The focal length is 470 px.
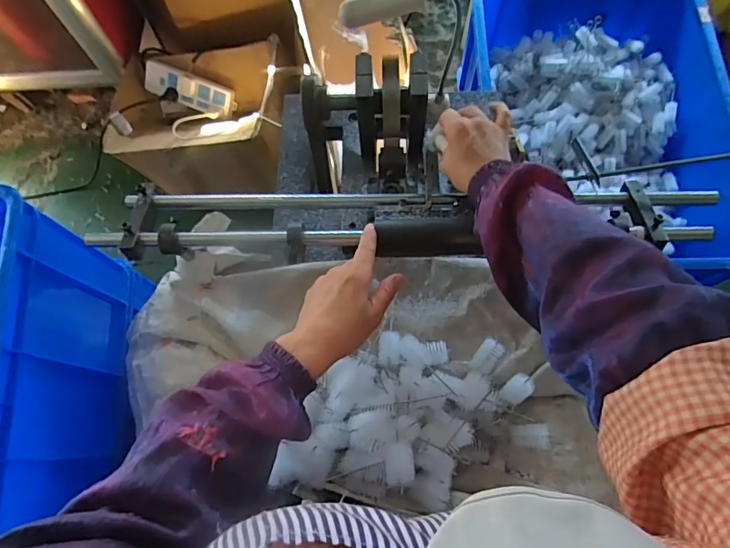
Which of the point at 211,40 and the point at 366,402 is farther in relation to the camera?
the point at 211,40

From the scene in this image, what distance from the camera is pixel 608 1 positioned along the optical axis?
89.7 cm

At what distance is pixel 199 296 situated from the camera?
593 millimetres

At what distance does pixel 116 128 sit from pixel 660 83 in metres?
1.220

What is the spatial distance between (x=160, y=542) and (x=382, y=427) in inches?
8.32

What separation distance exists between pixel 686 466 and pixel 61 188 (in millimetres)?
1657

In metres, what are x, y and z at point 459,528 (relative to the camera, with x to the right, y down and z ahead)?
(0.043, 0.114, 0.211)

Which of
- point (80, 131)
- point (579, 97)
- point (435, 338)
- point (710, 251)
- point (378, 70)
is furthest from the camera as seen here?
point (80, 131)

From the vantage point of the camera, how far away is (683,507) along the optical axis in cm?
22.9

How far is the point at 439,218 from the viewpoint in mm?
488

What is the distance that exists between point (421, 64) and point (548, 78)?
465 mm

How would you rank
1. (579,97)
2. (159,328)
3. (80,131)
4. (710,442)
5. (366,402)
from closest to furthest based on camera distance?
(710,442) < (366,402) < (159,328) < (579,97) < (80,131)

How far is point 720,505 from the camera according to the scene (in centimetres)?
20.8

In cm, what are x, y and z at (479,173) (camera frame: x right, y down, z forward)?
(11.2, -9.8, 45.6)

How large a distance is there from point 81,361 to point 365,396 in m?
0.472

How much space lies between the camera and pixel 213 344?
56.8cm

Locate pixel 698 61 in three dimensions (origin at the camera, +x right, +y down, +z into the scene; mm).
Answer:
(564, -359, 780)

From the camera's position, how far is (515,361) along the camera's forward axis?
540 mm

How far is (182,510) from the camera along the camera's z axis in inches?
12.26

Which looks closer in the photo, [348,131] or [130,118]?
[348,131]

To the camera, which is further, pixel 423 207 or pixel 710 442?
pixel 423 207

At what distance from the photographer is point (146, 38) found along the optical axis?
4.624 ft

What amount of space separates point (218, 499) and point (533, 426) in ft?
1.120
